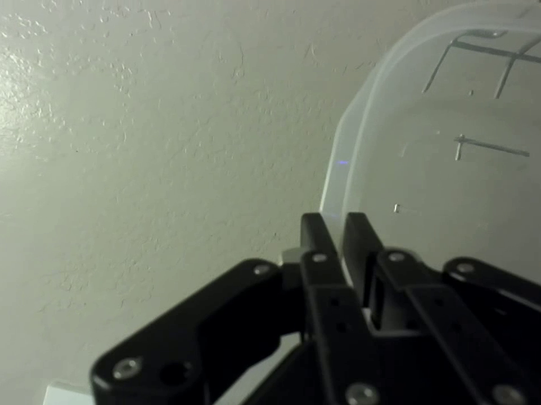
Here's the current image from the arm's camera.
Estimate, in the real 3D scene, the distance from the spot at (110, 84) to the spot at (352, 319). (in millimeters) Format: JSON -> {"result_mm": 498}
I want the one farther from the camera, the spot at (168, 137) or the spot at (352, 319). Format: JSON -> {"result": "spot at (168, 137)"}
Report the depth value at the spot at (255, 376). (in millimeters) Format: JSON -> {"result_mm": 491}
